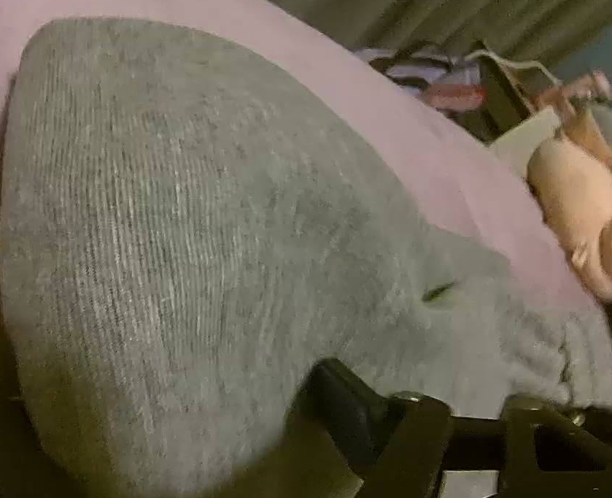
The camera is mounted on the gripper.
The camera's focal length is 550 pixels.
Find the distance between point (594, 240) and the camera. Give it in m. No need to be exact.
Somewhere near 0.66 m.
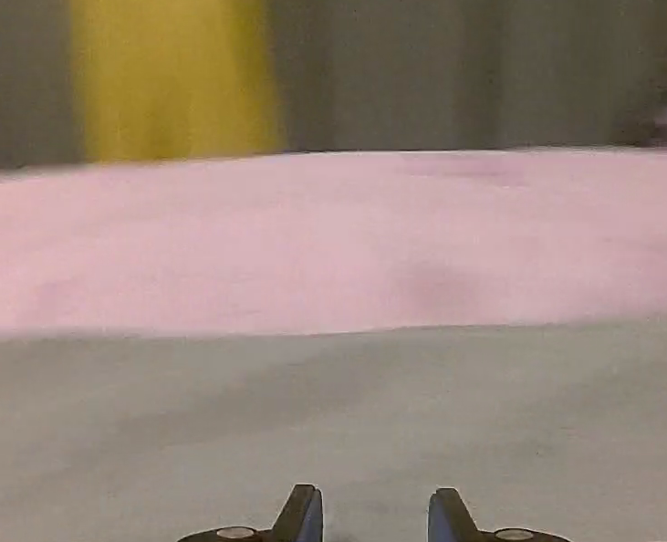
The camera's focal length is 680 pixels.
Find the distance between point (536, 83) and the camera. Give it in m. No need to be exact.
Somewhere near 1.07 m.
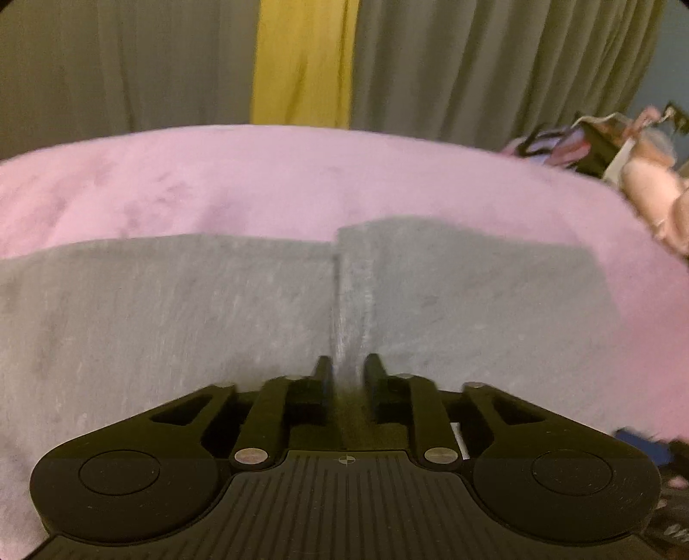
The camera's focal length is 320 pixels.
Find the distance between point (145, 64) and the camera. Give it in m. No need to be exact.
Somewhere near 0.68 m.
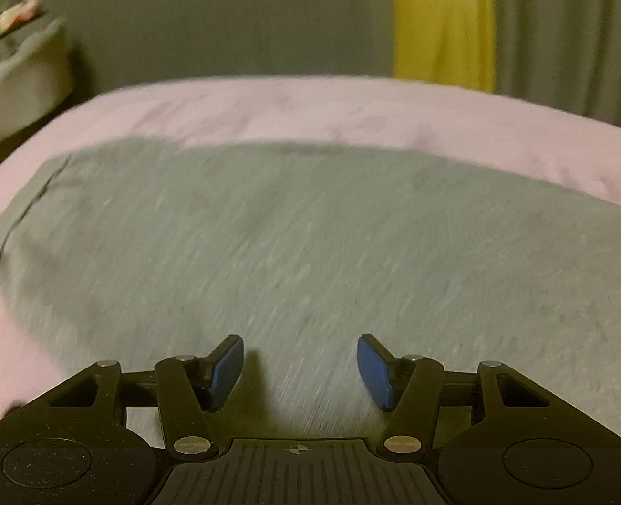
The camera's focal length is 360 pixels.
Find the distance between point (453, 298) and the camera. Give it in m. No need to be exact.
Somewhere near 0.17 m.
